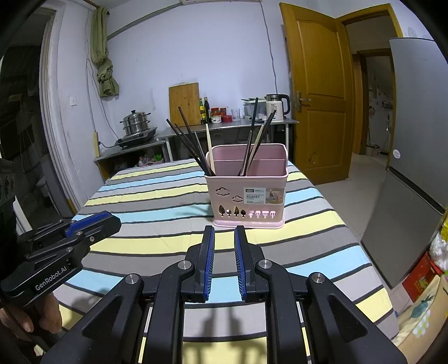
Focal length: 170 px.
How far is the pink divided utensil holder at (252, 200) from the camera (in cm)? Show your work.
Physical span ≈ 13.5 cm
Opposite edges: (207, 186), (285, 186)
Span in pixels = 285 − 207 = 78 px
Distance from the camera = focal length × physical span ÷ span in pixels = 170 × 13.5 ÷ 78 = 29.4 cm
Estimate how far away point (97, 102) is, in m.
1.22
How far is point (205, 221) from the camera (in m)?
0.36
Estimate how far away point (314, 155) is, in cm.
154.5
